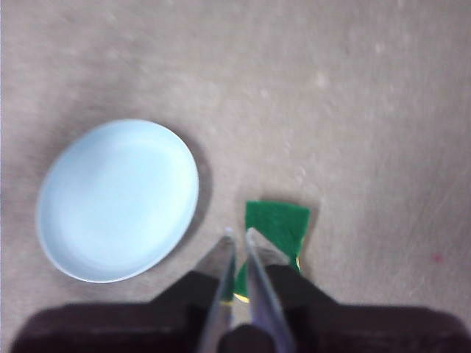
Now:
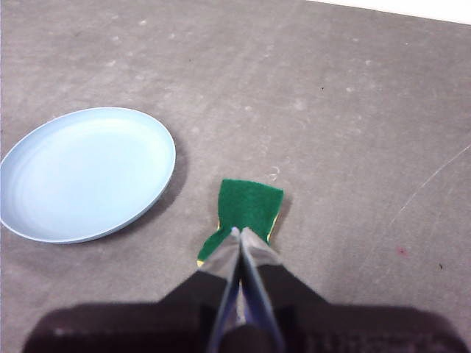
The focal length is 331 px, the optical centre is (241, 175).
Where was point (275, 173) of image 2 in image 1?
[301, 175]
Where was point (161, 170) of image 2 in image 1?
[186, 188]
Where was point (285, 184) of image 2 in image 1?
[312, 188]
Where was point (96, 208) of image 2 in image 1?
[134, 236]
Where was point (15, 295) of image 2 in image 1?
hidden
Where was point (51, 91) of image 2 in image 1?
[63, 101]
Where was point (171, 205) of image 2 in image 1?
[202, 224]
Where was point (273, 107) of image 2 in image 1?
[292, 89]
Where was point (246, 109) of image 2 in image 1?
[262, 94]
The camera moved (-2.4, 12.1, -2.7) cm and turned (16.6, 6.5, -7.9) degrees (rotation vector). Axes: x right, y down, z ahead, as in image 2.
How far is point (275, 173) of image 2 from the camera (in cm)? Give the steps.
Same point in image 1: (301, 175)
Lens distortion: small
Corrected for the turn = (301, 175) rotated by (-16.6, -6.5, 7.9) degrees = (257, 279)
Disparity in y = 279 - 173 = 106 px
Pixels from centre = 279 - 175 = 104 px
Depth = (focal length * move down - pixels from centre * move ahead) / disparity = (331 * 12.1 - 104 * (-2.7)) / 106 = (4005.1 - (-280.8)) / 106 = 4285.9 / 106 = 40.4 cm
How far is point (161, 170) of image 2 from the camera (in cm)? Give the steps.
Same point in image 1: (186, 188)
Lens distortion: small
Corrected for the turn = (186, 188) rotated by (-16.6, -6.5, 7.9) degrees = (134, 278)
Disparity in y = 278 - 170 = 108 px
Pixels from centre = 278 - 175 = 103 px
Depth = (focal length * move down - pixels from centre * move ahead) / disparity = (331 * 12.1 - 103 * (-2.7)) / 108 = (4005.1 - (-278.1)) / 108 = 4283.2 / 108 = 39.7 cm
